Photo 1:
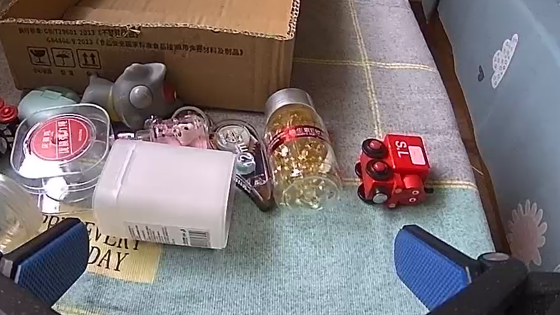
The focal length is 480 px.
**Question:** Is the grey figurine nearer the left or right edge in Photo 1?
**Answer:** Left

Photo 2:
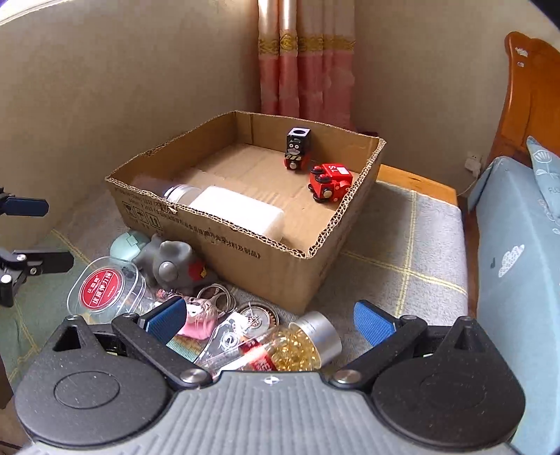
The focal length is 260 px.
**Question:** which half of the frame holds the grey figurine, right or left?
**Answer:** Left

